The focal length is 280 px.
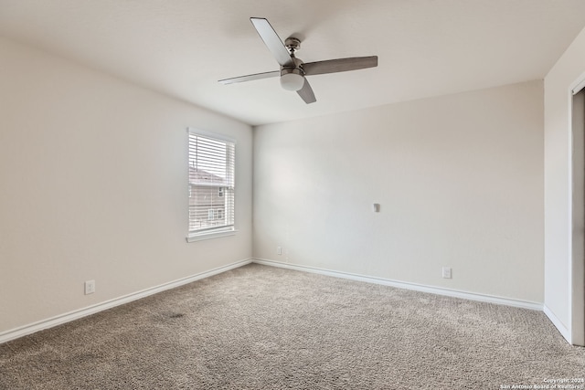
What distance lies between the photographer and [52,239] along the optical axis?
2492 millimetres

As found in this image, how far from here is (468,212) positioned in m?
3.26

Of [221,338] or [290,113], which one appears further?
[290,113]

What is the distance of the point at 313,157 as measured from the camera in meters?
4.35

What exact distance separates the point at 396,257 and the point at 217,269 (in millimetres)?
2546

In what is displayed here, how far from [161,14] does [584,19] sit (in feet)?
9.53

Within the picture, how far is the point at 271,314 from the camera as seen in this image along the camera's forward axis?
2.81m

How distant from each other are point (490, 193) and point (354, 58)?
7.59 feet

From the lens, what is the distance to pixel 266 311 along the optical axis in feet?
9.43

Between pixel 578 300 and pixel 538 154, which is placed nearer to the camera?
pixel 578 300

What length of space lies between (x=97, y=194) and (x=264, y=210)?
250cm

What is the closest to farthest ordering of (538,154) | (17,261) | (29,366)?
(29,366) < (17,261) < (538,154)

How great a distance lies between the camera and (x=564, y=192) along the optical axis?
240 centimetres

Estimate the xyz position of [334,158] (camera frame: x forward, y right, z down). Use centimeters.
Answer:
(416, 61, -54)

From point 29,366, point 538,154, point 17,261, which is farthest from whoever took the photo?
point 538,154

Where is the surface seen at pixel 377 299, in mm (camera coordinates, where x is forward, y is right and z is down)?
(3238, 964, 1188)

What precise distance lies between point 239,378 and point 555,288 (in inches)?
113

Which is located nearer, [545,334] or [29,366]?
[29,366]

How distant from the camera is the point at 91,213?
2770 mm

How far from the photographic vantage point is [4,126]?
2.21 metres

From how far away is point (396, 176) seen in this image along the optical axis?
146 inches

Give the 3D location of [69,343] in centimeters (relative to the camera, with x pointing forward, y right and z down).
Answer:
(220, -173, 116)

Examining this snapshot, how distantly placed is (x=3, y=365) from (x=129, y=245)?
135 centimetres
